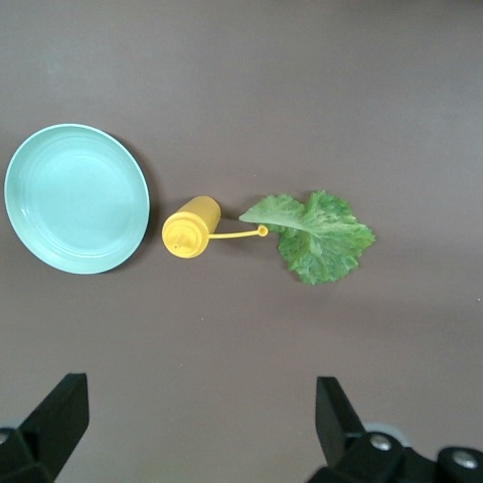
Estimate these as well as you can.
* **the yellow squeeze bottle offset above or below gripper aim (wrist camera):** up by 4.8 cm
* **in-hand camera vertical offset from the gripper axis to the mint green plate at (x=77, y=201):** up by 7.3 cm
* **sideways and up-down fingertip shift to the leaf:** right by 13.3 cm, then up by 2.2 cm
* **sideways alignment to the yellow squeeze bottle:** left by 2.7 cm
* **the mint green plate L/R of the jaws:** left
